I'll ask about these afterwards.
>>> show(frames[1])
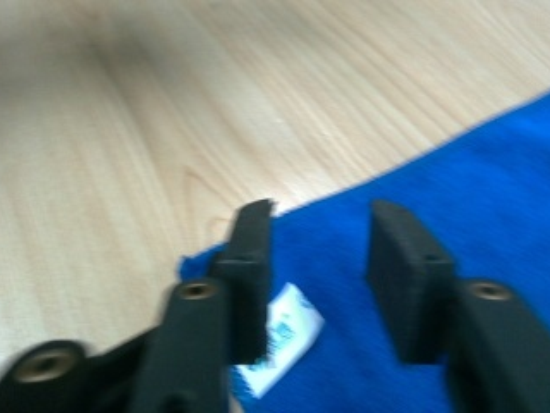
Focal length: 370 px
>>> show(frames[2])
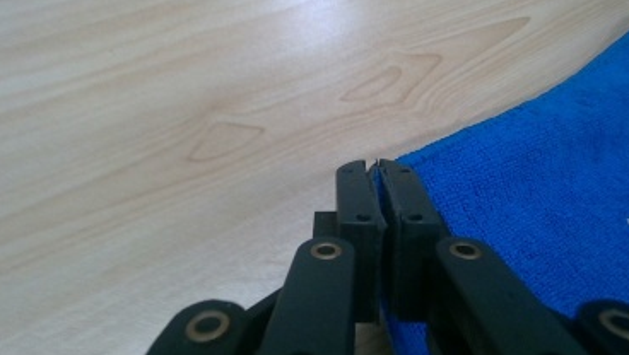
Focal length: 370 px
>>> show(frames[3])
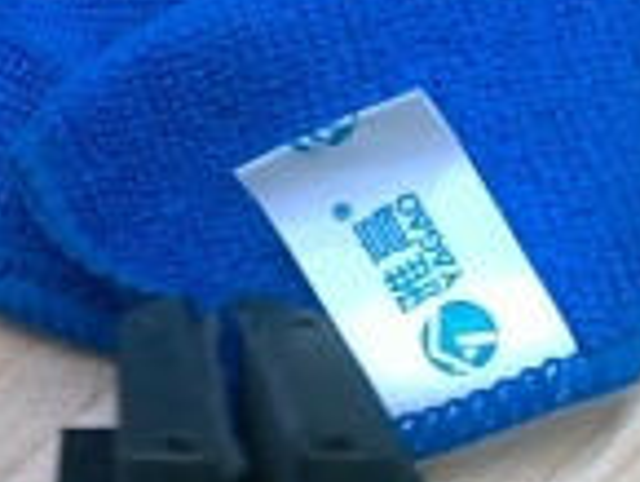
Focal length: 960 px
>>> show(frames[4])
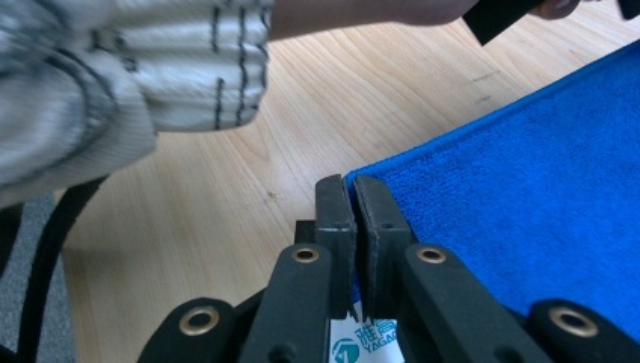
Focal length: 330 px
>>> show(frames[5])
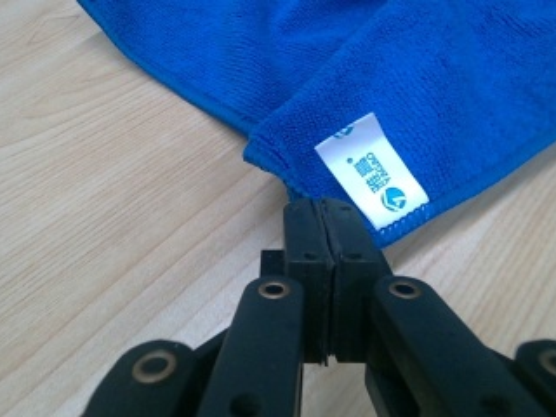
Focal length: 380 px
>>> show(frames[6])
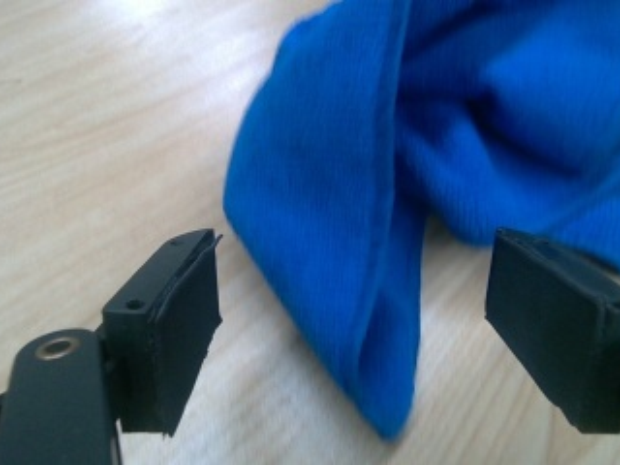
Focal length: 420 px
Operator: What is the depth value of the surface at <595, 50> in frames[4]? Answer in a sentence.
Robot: Seen from the camera, the surface at <595, 50> in frames[4] lies at a depth of 29.2 cm.
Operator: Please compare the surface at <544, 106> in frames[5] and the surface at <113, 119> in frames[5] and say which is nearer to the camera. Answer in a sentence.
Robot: Out of the surface at <544, 106> in frames[5] and the surface at <113, 119> in frames[5], closest to the camera is the surface at <544, 106> in frames[5].
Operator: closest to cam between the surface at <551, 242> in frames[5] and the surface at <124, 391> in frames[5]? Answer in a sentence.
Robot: Of the surface at <551, 242> in frames[5] and the surface at <124, 391> in frames[5], the shallower in depth is the surface at <124, 391> in frames[5].
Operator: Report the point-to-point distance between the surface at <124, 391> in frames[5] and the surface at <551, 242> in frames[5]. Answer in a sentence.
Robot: The surface at <124, 391> in frames[5] and the surface at <551, 242> in frames[5] are 14.2 cm apart.
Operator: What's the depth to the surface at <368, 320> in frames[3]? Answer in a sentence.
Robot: Seen from the camera, the surface at <368, 320> in frames[3] lies at a depth of 10.2 cm.
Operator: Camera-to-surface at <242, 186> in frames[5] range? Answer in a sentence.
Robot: The depth at the surface at <242, 186> in frames[5] is 15.3 cm.
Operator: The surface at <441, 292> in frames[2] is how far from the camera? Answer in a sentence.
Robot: The surface at <441, 292> in frames[2] lies at roughly 6.8 cm from the camera.
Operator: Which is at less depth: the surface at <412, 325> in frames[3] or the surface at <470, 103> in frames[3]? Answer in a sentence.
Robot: The nearer to the camera, of the surface at <412, 325> in frames[3] and the surface at <470, 103> in frames[3], is the surface at <412, 325> in frames[3].
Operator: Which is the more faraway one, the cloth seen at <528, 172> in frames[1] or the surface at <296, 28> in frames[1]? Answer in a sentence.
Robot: Looking at the cloth seen at <528, 172> in frames[1] and the surface at <296, 28> in frames[1], the one further back is the surface at <296, 28> in frames[1].
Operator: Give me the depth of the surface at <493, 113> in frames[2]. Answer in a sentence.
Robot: The surface at <493, 113> in frames[2] lies at roughly 16.9 cm from the camera.
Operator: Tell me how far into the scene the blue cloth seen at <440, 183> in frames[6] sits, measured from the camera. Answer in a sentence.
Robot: From the look of it, the blue cloth seen at <440, 183> in frames[6] is 15.2 cm from the camera.
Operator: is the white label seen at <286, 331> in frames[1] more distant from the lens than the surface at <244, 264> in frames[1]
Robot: Yes.
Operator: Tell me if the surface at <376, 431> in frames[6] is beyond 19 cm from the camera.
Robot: No.
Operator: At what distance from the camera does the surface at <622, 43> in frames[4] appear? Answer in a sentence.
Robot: The camera is separated from the surface at <622, 43> in frames[4] by 29.9 cm.
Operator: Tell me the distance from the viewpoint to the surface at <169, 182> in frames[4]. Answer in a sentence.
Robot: The depth at the surface at <169, 182> in frames[4] is 20.8 cm.
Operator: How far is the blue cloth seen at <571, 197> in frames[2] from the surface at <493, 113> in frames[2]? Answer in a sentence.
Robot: The Euclidean distance from the blue cloth seen at <571, 197> in frames[2] to the surface at <493, 113> in frames[2] measures 5.1 cm.
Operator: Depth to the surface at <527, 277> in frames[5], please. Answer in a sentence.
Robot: The depth of the surface at <527, 277> in frames[5] is 12.7 cm.
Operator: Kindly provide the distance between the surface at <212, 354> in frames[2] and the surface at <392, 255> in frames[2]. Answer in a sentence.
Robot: The actual distance between the surface at <212, 354> in frames[2] and the surface at <392, 255> in frames[2] is close to 4.2 cm.
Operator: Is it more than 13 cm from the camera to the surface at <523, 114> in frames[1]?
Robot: Yes.
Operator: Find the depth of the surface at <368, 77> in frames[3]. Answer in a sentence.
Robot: Measured from the camera, the surface at <368, 77> in frames[3] is 13.1 cm away.
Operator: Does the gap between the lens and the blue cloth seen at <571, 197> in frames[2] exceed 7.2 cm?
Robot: Yes.
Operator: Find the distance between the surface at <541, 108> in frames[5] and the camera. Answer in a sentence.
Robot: The surface at <541, 108> in frames[5] is at a depth of 13.9 cm.
